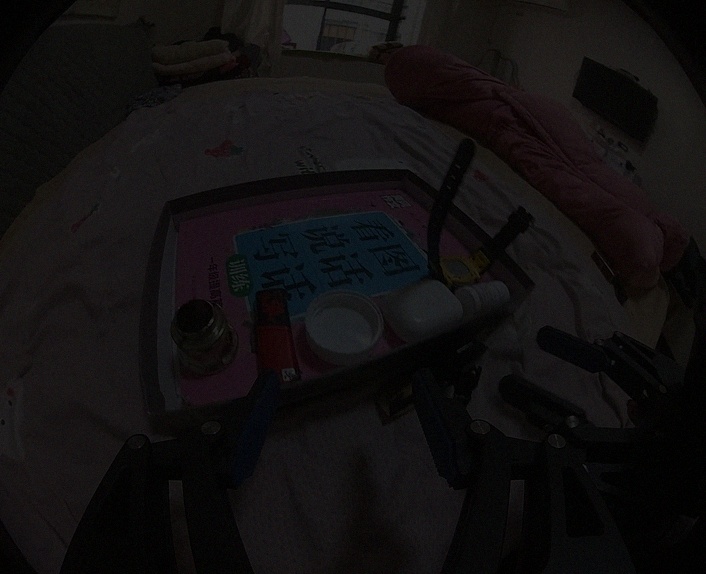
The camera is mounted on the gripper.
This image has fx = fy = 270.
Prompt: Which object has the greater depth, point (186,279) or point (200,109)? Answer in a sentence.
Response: The more distant is point (200,109).

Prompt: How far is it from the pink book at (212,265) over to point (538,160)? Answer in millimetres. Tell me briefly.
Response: Looks like 830 millimetres.

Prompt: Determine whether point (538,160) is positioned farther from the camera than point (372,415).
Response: yes

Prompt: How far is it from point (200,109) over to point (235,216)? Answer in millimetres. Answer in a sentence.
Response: They're about 589 millimetres apart.

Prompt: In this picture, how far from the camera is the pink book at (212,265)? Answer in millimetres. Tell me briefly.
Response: Depth: 215 millimetres.

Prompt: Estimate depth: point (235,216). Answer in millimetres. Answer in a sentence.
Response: The camera is 262 millimetres from point (235,216).

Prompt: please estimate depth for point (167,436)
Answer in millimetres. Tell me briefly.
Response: Around 119 millimetres.

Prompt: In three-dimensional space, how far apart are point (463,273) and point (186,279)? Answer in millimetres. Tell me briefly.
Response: About 237 millimetres.

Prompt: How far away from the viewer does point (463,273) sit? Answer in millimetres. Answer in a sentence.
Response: It's 221 millimetres away.

